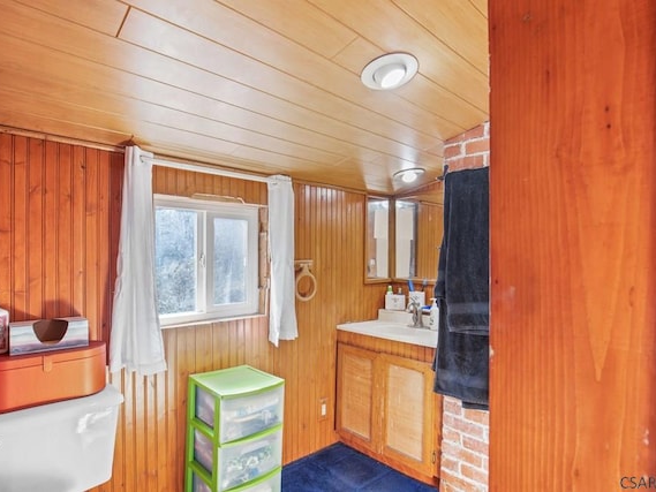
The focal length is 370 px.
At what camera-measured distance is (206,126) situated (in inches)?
58.0

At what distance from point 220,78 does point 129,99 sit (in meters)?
0.36

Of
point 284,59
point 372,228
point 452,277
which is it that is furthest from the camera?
point 372,228

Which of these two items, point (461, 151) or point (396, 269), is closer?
point (461, 151)

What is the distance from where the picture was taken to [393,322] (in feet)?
9.27

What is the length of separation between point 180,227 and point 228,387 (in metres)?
0.90

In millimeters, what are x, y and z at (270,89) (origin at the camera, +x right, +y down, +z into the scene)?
(-187, -510, 1189)

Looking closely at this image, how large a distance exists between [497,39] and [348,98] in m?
0.89

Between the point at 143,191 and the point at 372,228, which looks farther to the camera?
the point at 372,228

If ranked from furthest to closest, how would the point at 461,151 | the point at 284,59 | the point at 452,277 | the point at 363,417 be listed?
the point at 363,417 → the point at 461,151 → the point at 452,277 → the point at 284,59

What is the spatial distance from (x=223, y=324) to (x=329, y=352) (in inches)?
34.3

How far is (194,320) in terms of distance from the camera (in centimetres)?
204

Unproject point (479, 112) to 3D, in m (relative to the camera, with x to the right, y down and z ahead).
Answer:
(0.61, -0.54, 1.47)

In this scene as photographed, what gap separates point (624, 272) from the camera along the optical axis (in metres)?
0.34

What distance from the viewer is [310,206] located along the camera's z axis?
2527 millimetres

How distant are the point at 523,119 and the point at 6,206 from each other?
1853 mm

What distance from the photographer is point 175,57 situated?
0.99 m

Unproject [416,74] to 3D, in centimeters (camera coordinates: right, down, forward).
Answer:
(28, -54, 114)

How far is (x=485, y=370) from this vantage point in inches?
50.1

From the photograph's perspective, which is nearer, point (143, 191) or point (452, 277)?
point (452, 277)

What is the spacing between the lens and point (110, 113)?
4.41 feet

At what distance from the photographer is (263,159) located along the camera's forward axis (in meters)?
1.96

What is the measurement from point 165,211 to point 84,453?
114 centimetres
